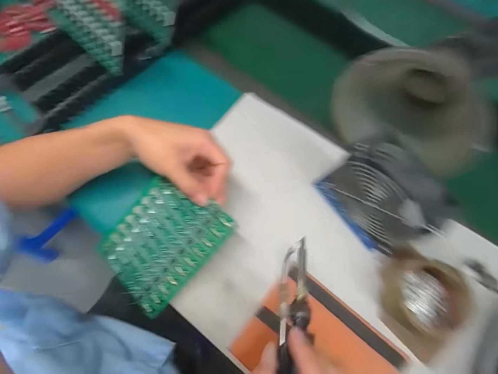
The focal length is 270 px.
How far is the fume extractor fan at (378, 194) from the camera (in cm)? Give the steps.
Opposite edges: (354, 143), (438, 232)
Actual size: about 14.8 cm
Size in pixels = sqrt((438 - 354)^2 + (232 - 143)^2) = 122 px
Depth = focal length * actual size / size in pixels = 270 * 14.8 / 122 = 32.8 cm
